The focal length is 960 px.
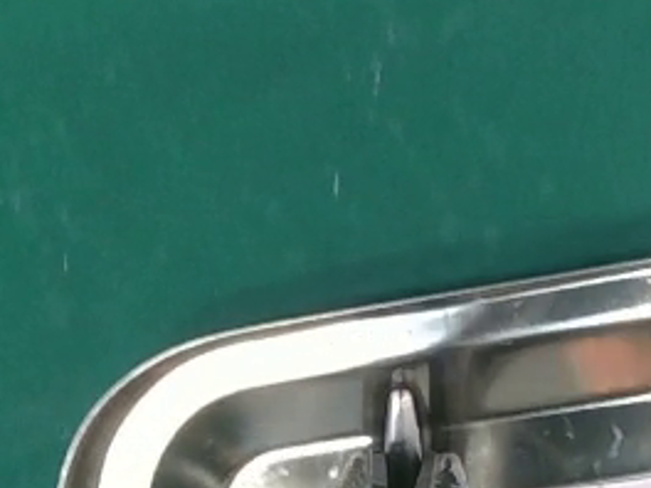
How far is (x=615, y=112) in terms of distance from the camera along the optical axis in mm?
136

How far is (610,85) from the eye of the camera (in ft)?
0.45

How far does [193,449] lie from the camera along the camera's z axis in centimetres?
15.5

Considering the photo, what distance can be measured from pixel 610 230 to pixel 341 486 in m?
0.05

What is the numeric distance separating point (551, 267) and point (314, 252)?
0.04 m

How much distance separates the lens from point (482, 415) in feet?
0.47

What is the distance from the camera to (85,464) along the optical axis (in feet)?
0.52

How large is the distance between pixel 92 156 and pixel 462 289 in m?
0.06

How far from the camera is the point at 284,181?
15.0 centimetres

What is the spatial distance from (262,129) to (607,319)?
0.06 meters

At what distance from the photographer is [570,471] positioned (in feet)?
0.46

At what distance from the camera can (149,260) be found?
0.16 meters

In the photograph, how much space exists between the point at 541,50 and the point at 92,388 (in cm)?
8.9

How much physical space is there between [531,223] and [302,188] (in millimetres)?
35

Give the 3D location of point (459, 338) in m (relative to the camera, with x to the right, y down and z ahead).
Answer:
(0.020, 0.014, 0.142)

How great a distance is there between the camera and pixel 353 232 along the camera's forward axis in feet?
0.48

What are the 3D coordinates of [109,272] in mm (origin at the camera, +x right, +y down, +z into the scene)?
(-33, 5, 159)

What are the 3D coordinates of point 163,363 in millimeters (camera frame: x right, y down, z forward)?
(-25, 19, 156)
